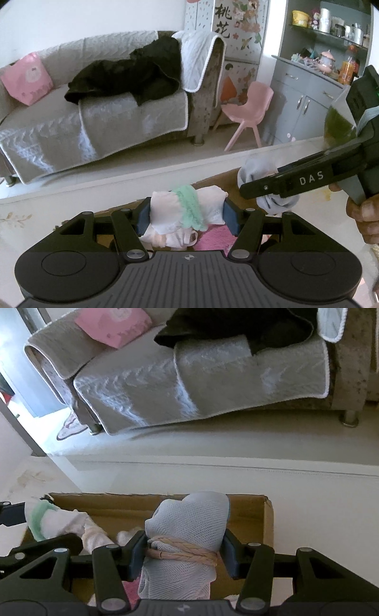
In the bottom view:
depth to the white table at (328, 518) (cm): 22.1
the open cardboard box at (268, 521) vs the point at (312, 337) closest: open cardboard box at (268, 521)
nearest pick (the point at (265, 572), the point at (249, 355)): point at (265, 572)
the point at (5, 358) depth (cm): 161.6
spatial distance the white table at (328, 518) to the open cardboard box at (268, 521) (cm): 8.9
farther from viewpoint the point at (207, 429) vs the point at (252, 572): point at (207, 429)
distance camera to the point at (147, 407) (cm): 107.4
